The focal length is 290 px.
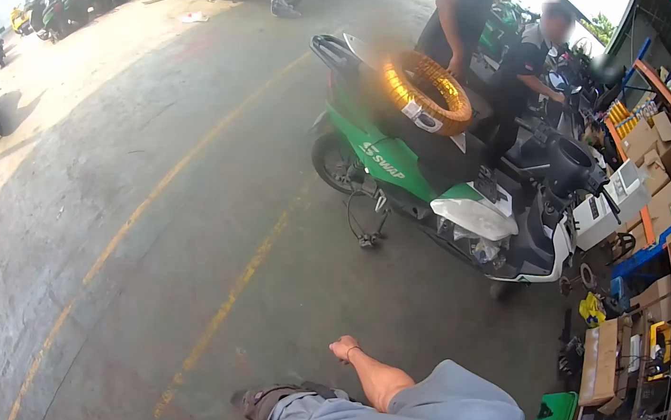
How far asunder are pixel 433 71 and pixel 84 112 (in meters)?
2.764

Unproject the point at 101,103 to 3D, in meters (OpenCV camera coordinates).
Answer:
(-2.113, -1.047, 1.926)

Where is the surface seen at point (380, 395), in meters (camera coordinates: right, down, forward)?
(0.088, 0.317, 0.430)

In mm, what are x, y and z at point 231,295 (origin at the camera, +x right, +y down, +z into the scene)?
(-541, 451, 1417)

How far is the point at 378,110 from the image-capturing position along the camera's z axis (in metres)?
1.154

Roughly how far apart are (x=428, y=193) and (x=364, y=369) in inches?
36.35

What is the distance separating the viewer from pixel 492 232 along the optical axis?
4.120 ft

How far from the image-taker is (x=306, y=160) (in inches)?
79.80

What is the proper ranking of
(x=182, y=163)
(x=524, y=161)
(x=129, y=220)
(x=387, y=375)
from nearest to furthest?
1. (x=387, y=375)
2. (x=129, y=220)
3. (x=182, y=163)
4. (x=524, y=161)

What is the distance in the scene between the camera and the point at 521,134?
2.399 meters

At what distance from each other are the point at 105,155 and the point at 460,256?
247.1cm

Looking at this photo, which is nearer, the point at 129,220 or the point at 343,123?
the point at 343,123

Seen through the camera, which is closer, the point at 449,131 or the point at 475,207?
the point at 449,131

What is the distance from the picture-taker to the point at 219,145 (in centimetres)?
194.9

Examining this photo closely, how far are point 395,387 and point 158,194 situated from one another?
1.770 metres

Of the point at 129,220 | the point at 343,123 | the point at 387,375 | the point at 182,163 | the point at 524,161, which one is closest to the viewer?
the point at 387,375

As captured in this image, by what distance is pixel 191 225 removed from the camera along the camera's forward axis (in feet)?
5.121

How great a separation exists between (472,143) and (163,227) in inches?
67.46

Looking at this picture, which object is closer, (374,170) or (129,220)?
(374,170)

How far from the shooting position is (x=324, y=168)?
166.6 centimetres

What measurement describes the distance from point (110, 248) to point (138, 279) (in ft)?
1.069

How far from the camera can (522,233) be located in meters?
1.340

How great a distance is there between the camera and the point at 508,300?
1567 millimetres
